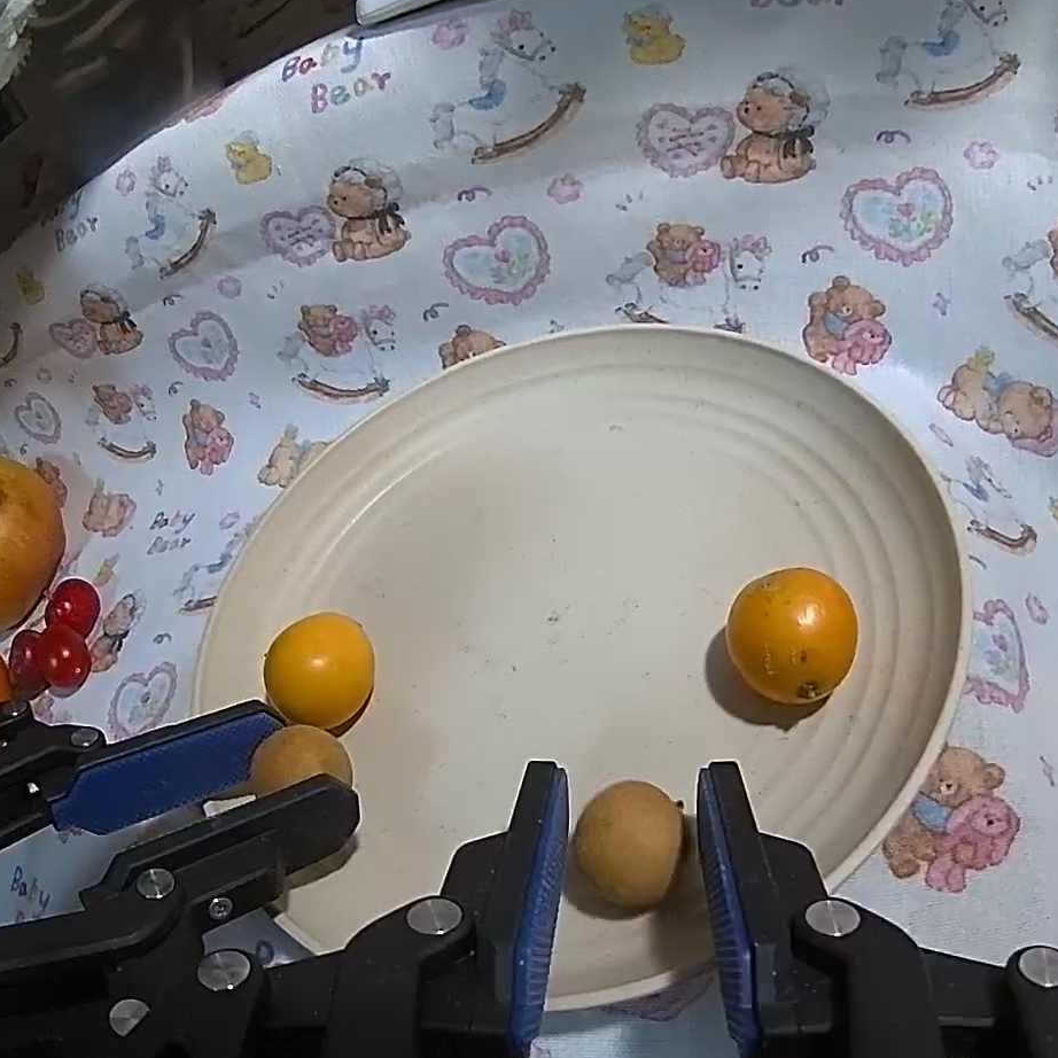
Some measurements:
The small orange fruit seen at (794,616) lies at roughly 0.138 metres from the camera.
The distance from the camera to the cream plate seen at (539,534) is 0.195 metres.
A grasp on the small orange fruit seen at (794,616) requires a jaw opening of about 0.028 metres.
